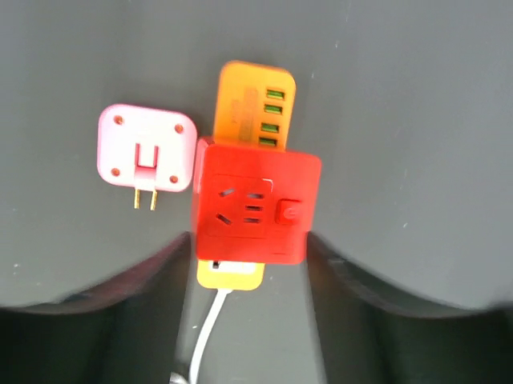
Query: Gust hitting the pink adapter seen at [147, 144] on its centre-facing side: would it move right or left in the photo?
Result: left
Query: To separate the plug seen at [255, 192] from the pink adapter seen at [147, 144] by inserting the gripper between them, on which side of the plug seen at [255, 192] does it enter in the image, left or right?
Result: left
